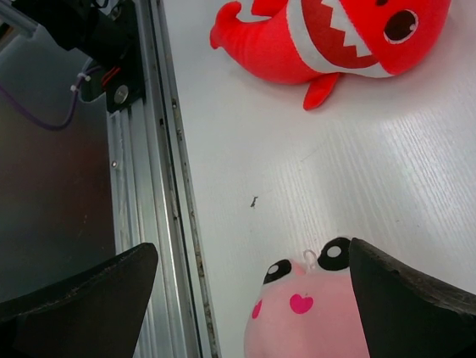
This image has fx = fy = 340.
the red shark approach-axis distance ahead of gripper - 19 centimeters
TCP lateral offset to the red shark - right: 5 centimeters
